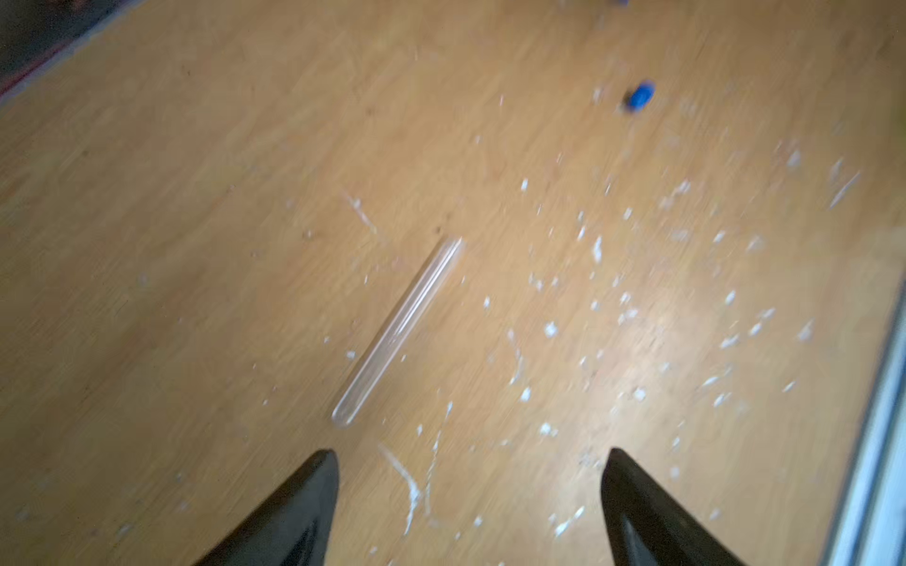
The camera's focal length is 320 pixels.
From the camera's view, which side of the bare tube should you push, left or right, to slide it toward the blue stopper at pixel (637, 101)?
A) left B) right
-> A)
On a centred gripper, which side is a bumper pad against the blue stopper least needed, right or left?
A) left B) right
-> A)
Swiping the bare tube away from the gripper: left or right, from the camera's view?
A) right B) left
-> B)
